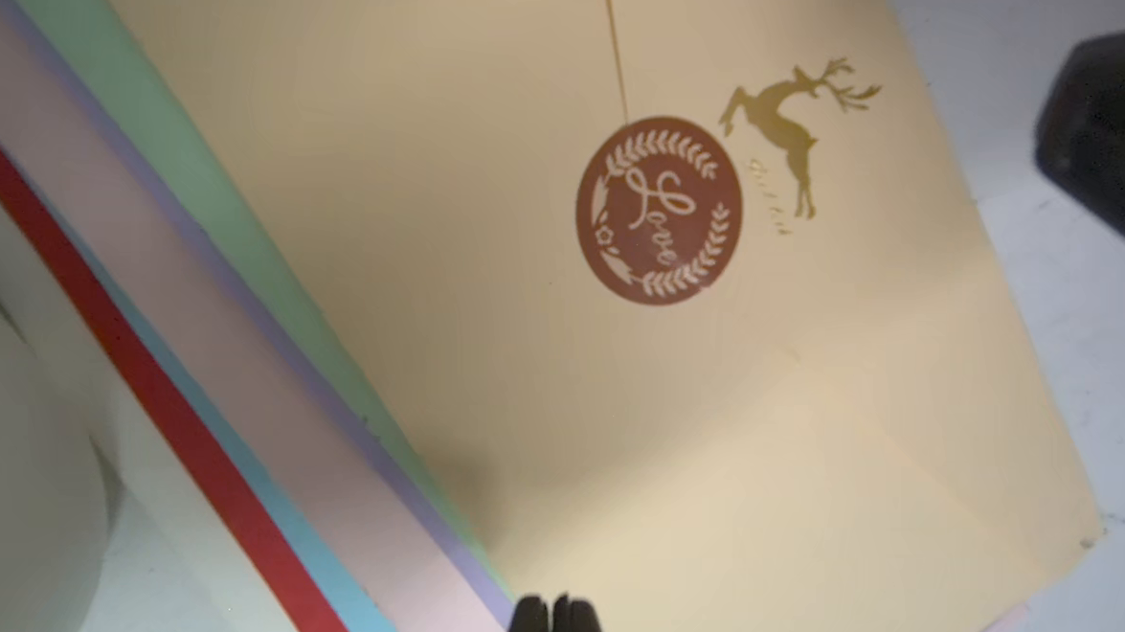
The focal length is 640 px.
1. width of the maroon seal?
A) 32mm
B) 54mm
A
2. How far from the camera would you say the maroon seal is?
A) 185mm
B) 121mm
B
